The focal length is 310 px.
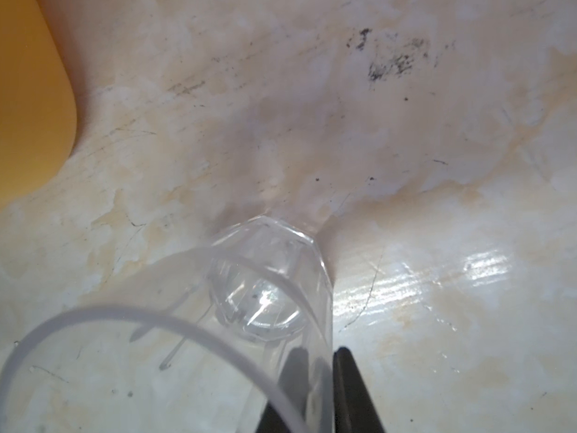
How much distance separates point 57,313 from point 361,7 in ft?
0.75

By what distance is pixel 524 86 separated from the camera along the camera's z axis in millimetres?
111

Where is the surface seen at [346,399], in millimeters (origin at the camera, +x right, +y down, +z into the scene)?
(14, 38, 74)

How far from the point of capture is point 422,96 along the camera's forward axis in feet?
0.40

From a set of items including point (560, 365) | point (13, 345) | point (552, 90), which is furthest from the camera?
point (13, 345)

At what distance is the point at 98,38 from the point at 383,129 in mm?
140

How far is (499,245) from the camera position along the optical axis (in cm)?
13.0

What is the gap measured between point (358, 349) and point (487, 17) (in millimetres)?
150

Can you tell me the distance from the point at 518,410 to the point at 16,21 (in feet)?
0.88

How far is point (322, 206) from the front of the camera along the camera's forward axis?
0.15 metres

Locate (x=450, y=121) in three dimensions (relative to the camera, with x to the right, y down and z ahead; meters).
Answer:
(0.068, -0.037, 0.122)

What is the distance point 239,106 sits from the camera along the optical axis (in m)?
0.14

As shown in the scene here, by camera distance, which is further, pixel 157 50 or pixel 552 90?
pixel 157 50

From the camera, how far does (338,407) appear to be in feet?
0.24

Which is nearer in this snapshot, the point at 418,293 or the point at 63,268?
the point at 418,293

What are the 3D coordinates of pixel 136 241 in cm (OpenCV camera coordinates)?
(-8.0, 1.1, 17.7)

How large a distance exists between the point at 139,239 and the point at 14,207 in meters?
0.08

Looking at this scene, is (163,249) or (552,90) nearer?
(552,90)

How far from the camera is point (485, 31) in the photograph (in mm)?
110

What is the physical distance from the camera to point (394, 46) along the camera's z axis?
12.0 cm

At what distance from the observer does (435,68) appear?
0.12 m

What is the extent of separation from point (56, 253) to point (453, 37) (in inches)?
8.97

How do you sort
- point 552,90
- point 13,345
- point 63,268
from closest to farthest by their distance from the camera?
1. point 552,90
2. point 63,268
3. point 13,345
